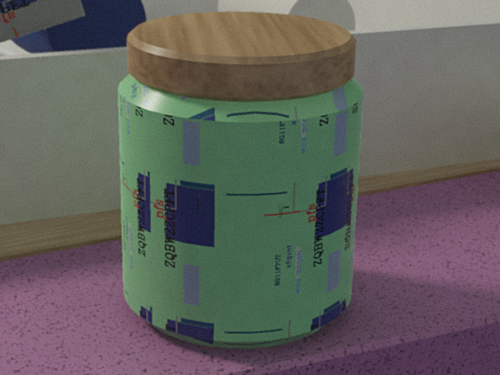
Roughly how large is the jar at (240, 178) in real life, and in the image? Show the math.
Physical span ≈ 12.7 cm
Edges: (240, 12), (240, 348)
Apparent span = 348 - 12 = 336 px
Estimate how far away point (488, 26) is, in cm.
52.9
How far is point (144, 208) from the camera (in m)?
0.354
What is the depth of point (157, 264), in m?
0.356
